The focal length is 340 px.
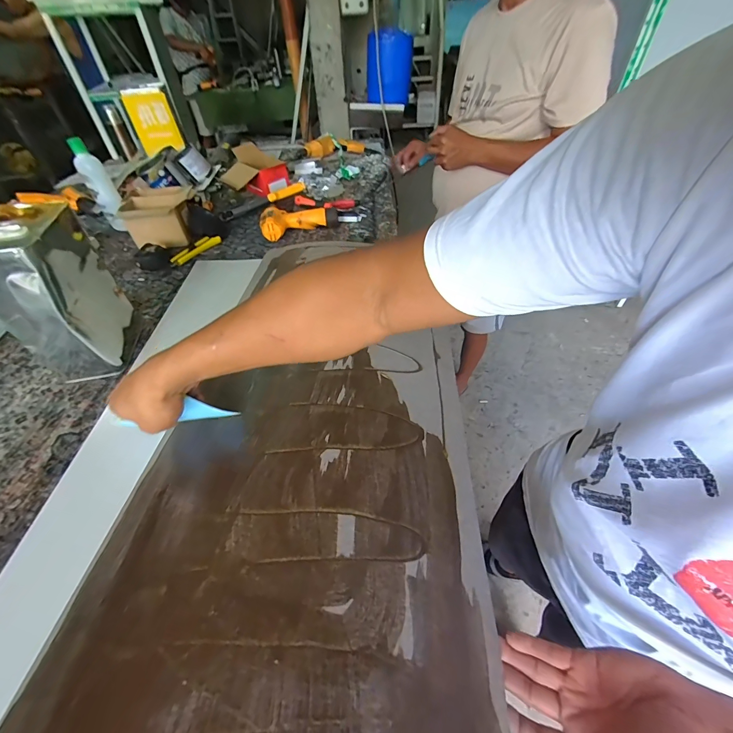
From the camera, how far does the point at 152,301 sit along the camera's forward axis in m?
0.730

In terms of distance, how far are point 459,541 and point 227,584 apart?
0.792ft

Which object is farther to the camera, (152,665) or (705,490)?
(152,665)

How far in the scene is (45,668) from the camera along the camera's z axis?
0.305 m

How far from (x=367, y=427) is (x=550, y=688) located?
0.299 meters

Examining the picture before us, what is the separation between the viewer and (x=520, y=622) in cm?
109.8

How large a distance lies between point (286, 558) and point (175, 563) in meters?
0.114

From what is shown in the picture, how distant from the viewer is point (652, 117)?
15.3 cm

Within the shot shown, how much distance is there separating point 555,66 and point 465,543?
36.03 inches

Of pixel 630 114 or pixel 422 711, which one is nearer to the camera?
pixel 630 114

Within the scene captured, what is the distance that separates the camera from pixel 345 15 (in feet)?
6.148

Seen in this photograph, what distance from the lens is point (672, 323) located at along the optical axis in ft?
0.651

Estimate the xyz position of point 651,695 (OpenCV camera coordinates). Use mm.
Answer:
(221, 255, 265)

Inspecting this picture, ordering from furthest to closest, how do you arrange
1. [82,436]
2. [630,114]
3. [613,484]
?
[82,436]
[613,484]
[630,114]

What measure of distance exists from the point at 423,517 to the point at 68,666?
0.349m

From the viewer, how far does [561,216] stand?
18.9 cm

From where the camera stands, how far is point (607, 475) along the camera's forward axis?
32.1 centimetres

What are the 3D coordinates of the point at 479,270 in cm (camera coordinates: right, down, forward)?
(7.6, -6.4, 22.8)

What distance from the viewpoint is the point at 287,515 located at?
358 mm

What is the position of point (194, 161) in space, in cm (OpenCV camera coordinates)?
(-53.9, -64.1, 106.8)

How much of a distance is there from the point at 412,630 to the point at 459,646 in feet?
0.158

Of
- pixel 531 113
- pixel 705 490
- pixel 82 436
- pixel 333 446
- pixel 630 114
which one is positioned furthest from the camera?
pixel 531 113

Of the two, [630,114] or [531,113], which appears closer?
[630,114]
